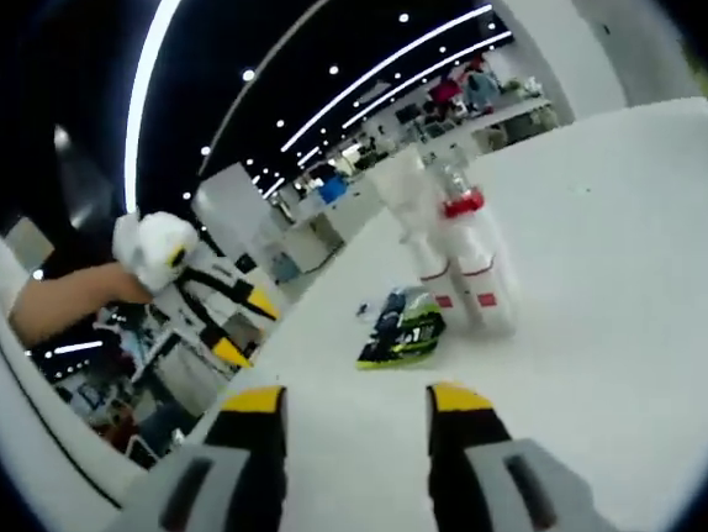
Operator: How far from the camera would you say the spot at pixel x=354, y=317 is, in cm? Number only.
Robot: 42.7
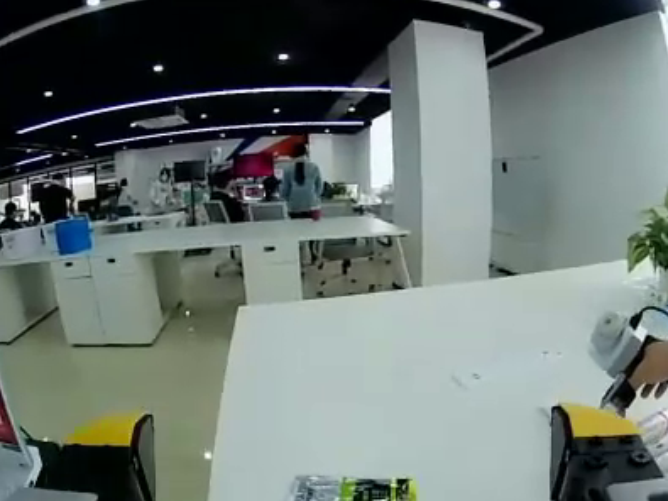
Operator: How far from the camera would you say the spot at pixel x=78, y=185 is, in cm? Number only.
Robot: 482.6
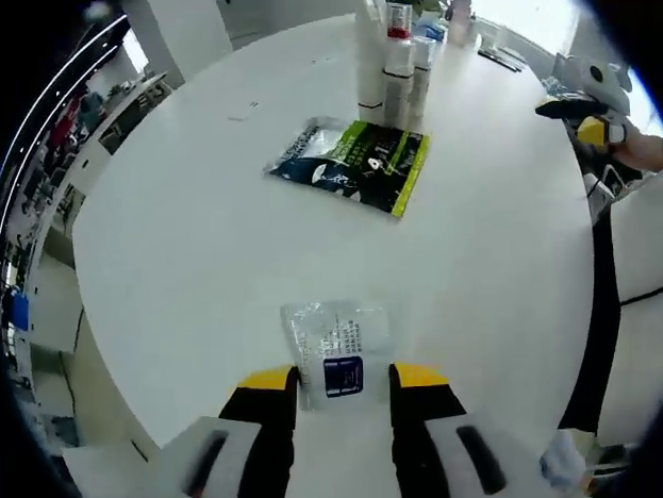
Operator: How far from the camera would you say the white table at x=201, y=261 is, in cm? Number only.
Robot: 20.7
